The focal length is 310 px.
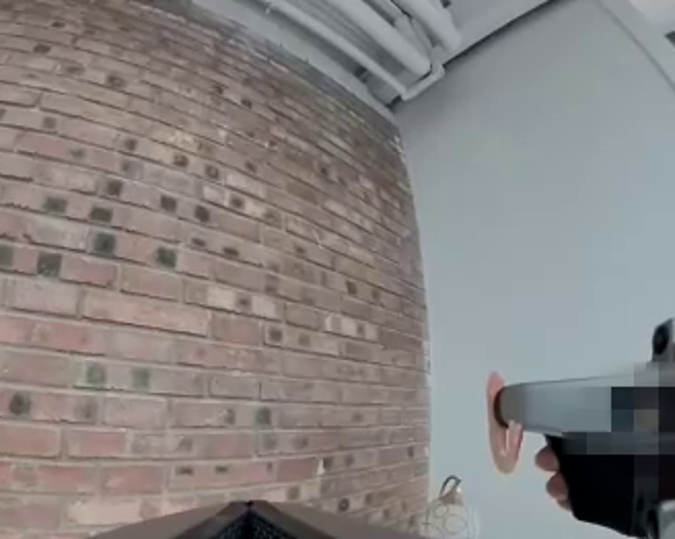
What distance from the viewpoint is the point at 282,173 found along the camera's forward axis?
84.7cm

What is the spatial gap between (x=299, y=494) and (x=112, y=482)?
407 mm

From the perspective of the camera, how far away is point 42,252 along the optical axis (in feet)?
1.206

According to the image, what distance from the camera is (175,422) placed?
433 millimetres

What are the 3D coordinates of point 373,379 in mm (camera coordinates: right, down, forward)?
(110, 302, 855)

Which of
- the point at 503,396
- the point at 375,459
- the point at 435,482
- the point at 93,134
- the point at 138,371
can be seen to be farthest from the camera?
the point at 435,482

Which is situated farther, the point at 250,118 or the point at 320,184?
the point at 320,184

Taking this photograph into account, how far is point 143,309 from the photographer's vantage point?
0.462 meters

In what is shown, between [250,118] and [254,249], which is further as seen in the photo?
[250,118]

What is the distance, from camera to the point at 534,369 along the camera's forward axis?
0.929 meters

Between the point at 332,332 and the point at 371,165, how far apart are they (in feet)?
2.355

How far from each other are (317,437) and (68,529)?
54.6 cm

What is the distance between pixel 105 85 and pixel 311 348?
77.3cm

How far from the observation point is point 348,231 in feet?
3.203

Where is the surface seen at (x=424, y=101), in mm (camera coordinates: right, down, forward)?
(438, -806, 1529)

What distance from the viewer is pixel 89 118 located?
1.653 feet

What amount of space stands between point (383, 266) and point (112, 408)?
34.69 inches

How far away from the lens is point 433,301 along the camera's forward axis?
47.80 inches

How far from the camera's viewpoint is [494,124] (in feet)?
4.191

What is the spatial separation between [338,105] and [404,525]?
1504 millimetres

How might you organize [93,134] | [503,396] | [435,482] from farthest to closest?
[435,482] > [93,134] > [503,396]

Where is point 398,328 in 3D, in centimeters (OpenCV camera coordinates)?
(19.9, 18.3, 102.1)
